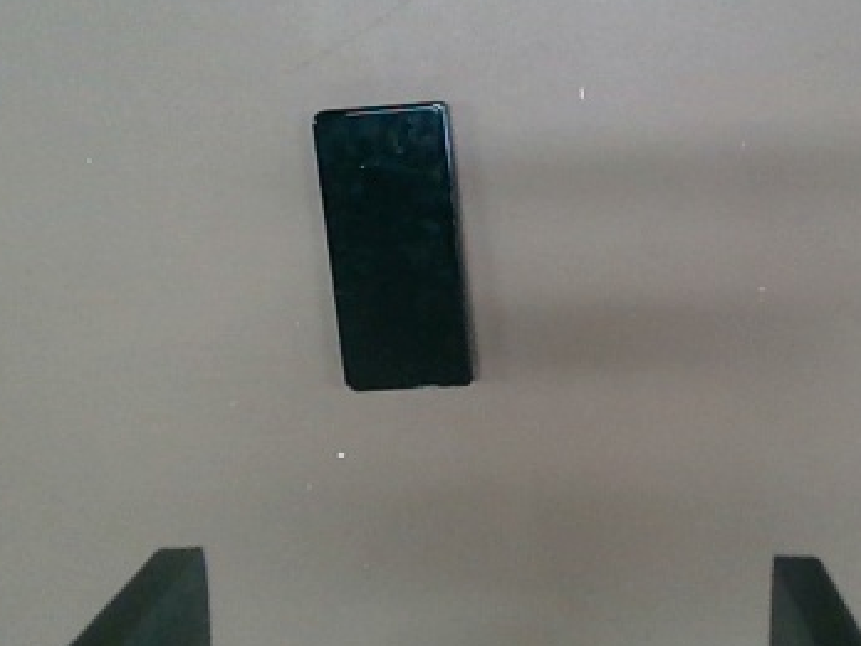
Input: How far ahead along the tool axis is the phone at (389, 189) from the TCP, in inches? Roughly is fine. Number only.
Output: 14
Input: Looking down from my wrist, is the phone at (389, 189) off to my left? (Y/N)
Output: Y
